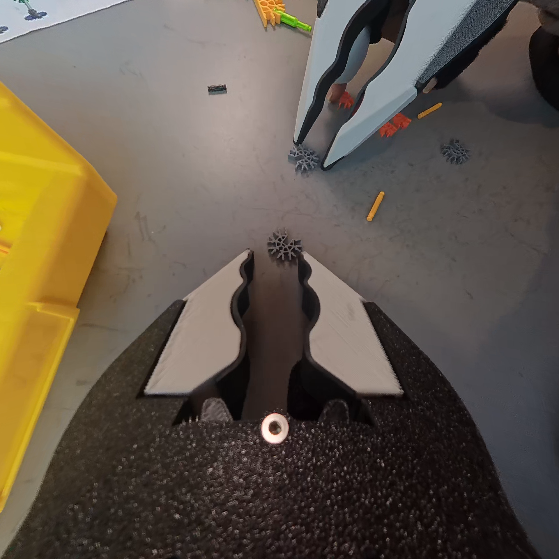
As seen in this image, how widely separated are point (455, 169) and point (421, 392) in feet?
0.66

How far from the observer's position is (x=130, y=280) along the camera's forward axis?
0.473 feet

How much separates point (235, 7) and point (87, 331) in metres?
0.29

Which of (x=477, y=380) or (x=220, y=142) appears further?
(x=220, y=142)

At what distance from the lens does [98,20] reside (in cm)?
19.3

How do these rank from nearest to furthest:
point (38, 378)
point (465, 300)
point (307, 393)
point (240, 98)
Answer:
1. point (38, 378)
2. point (307, 393)
3. point (465, 300)
4. point (240, 98)

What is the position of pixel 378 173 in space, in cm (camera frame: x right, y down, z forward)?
(7.7, -8.2, 18.1)

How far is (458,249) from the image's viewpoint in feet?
0.56

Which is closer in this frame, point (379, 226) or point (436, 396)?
point (436, 396)

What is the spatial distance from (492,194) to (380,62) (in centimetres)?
15.3

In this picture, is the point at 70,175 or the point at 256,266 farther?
the point at 256,266

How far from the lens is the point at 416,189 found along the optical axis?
0.592 ft

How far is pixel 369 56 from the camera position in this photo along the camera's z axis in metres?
0.21

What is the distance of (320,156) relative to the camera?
18.1cm

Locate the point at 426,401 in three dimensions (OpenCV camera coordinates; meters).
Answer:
(0.039, 0.032, 0.062)

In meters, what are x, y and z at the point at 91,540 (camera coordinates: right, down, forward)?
(-0.030, 0.042, 0.038)

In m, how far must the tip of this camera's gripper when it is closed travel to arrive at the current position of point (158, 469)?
0.12

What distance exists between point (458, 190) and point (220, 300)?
0.20 m

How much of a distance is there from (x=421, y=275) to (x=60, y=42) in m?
0.33

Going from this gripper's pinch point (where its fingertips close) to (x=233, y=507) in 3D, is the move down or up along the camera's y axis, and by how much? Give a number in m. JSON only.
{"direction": "down", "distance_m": 0.055}

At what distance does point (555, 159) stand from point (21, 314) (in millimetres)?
370

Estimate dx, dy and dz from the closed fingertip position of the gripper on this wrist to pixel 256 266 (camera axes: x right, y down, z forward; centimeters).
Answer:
(-1.5, 0.6, 0.1)

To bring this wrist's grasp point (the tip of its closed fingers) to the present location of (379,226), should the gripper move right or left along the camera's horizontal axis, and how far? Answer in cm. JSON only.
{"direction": "right", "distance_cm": 7.3}

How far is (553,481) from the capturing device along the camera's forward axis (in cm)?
13.6

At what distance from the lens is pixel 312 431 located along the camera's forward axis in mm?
52

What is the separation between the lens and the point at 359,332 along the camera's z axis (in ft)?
0.27

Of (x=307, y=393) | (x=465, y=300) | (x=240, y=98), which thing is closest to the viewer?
(x=307, y=393)
